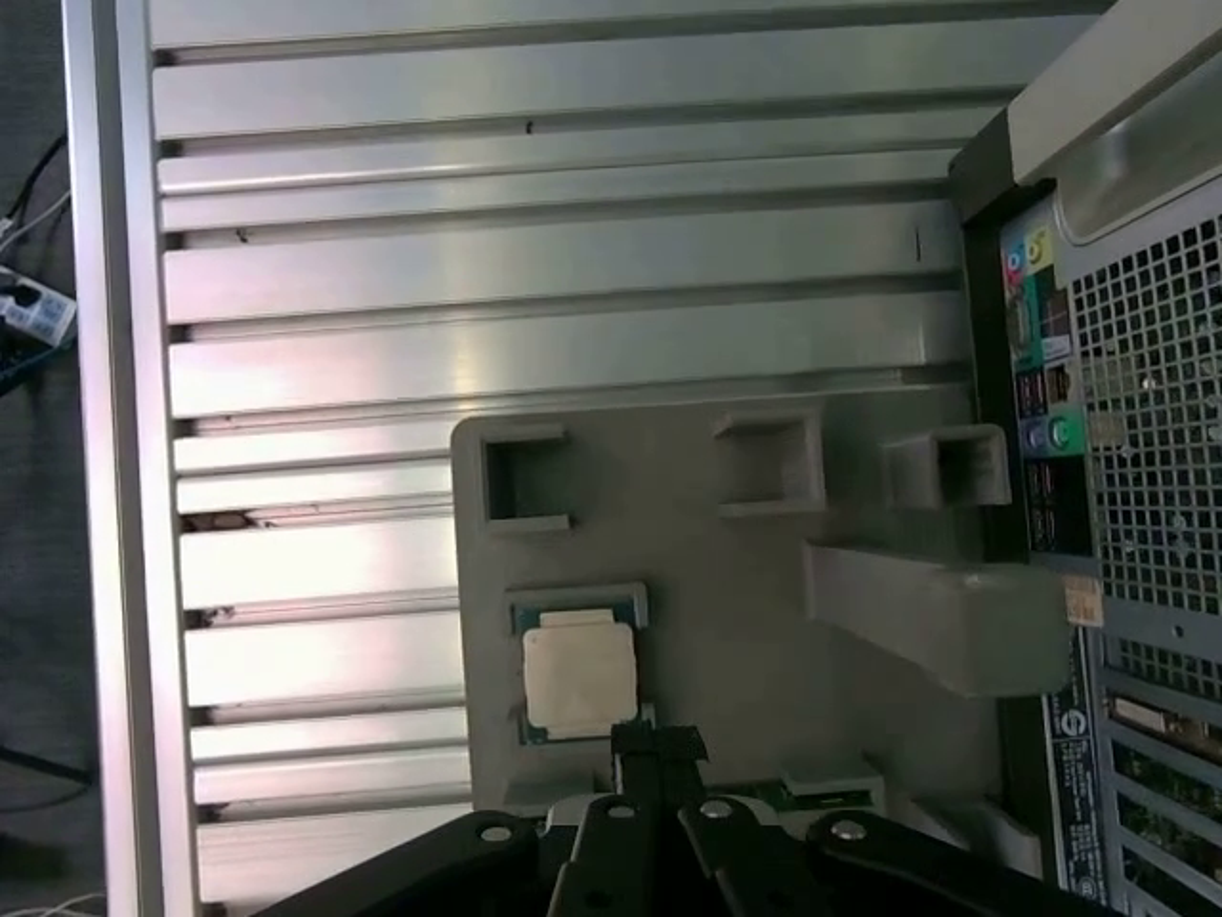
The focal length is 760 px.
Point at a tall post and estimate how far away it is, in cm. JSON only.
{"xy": [934, 610], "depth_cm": 17.9}
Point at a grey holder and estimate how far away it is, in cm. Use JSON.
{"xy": [728, 629], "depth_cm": 30.7}
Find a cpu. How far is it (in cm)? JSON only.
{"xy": [579, 677], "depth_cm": 29.1}
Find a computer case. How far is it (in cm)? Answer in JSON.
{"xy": [1117, 344], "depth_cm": 24.3}
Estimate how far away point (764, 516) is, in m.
0.309
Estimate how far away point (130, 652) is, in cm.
30.8
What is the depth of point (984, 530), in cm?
30.9
